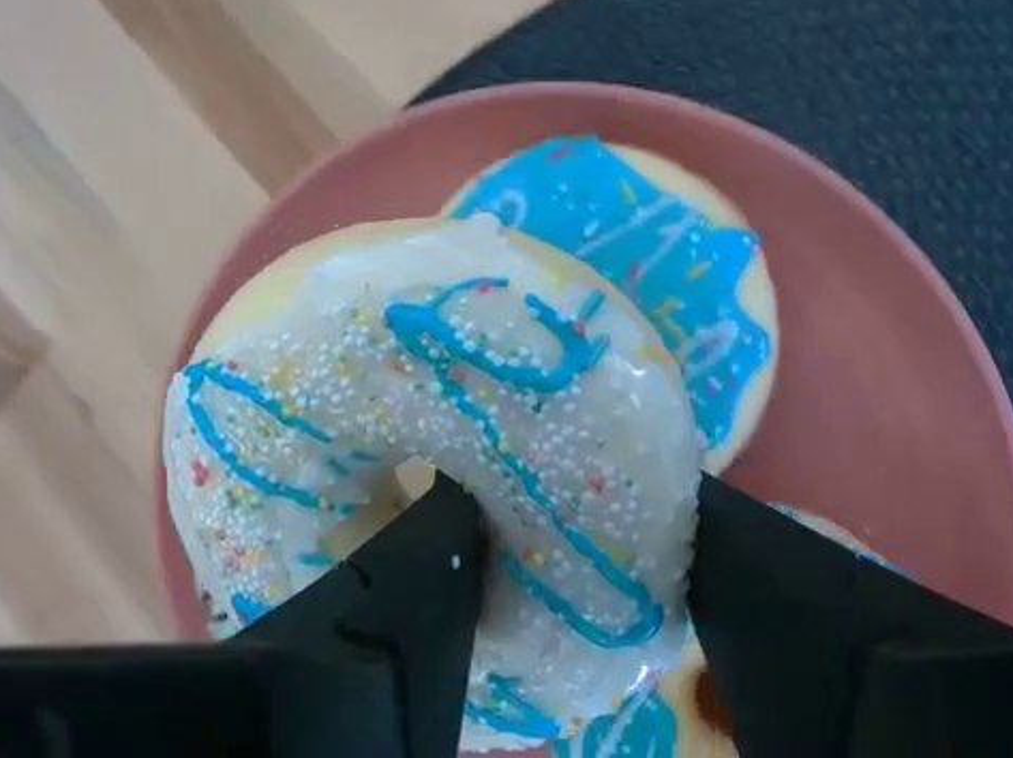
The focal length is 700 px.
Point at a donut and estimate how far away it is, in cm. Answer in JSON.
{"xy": [427, 341], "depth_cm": 8.7}
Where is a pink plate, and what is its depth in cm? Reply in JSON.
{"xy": [887, 444], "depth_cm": 13.9}
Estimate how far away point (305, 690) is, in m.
0.039
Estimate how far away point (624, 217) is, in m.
0.122
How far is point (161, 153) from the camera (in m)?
0.208
